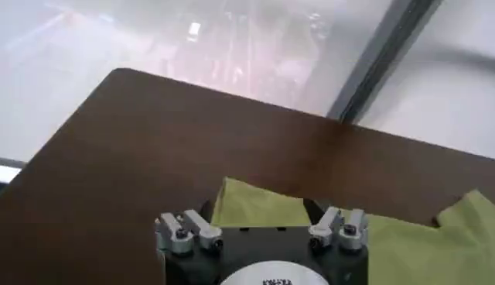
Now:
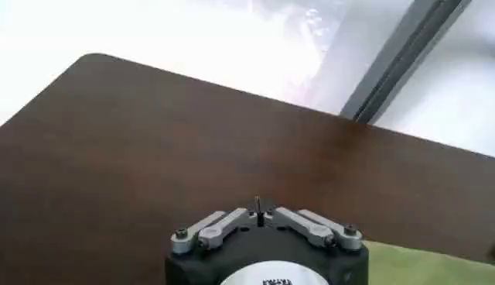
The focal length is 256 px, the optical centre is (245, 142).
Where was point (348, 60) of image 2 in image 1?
[331, 65]
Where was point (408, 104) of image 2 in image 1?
[388, 104]
